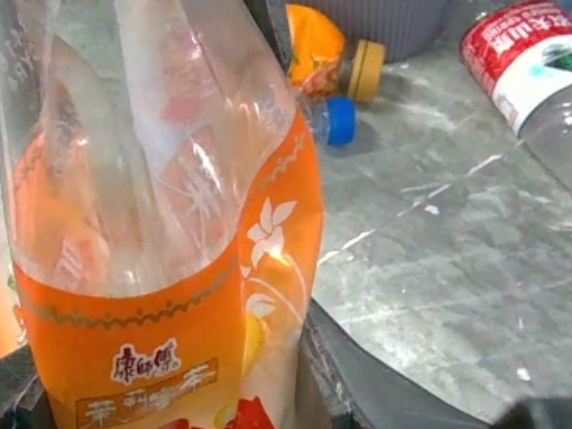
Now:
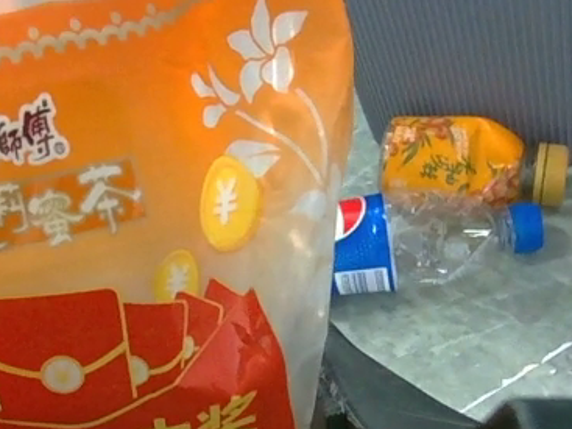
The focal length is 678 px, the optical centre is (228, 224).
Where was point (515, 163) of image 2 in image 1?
[335, 57]
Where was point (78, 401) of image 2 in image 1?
moved
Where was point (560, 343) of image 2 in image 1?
[359, 232]
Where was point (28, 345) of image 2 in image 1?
moved
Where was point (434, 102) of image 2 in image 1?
out of view
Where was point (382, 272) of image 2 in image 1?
hidden
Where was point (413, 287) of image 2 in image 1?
hidden
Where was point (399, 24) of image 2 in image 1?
out of view
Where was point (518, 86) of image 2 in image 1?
out of view
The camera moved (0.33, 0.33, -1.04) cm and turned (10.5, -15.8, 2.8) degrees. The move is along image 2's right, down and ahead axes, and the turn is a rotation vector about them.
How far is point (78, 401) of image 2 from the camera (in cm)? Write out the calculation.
Match in image 1: it moved, so can't triangulate
Depth by eye ≈ 7.1 cm
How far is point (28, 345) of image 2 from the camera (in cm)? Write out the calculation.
Match in image 1: it moved, so can't triangulate
Depth by eye ≈ 6.9 cm
